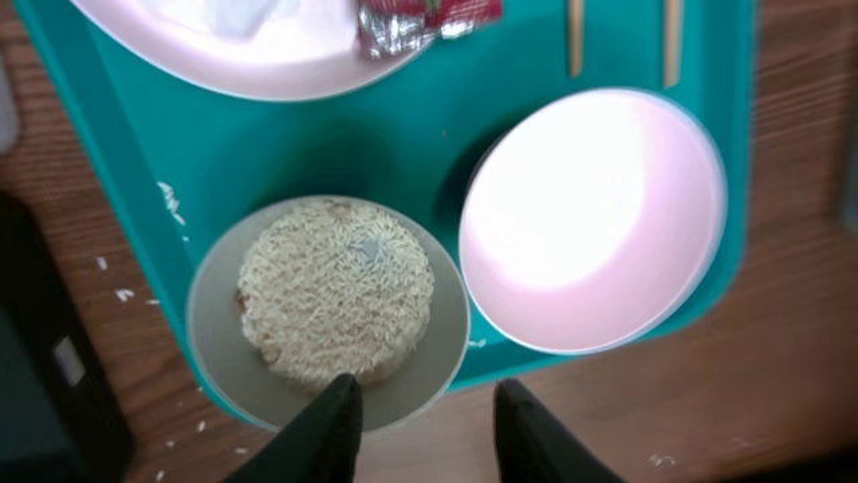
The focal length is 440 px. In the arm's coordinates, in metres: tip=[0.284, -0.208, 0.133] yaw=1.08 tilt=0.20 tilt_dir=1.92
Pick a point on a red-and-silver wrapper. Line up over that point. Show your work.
Red-and-silver wrapper: pixel (400, 24)
Where the gripper would land: (395, 233)
Error right in the image ≈ 0.002 m
Error up in the image ≈ 0.090 m
Image right, in the arm's axes = (cos(yaw), sin(yaw)) = (cos(1.08), sin(1.08)) = (0.471, 0.882)
Image up, in the arm's axes = (-sin(yaw), cos(yaw)) = (-0.882, 0.471)
Move = error right × image right + error up × image up = 0.002 × (0.471, 0.882) + 0.090 × (-0.882, 0.471) = (-0.078, 0.044) m
Target = tip + move = (0.284, -0.208) + (-0.078, 0.044) = (0.206, -0.164) m
Length of the move = √((-0.078)² + 0.044²) = 0.090 m
Lined up already (within 0.02 m)? 0.090 ≥ 0.02, so no
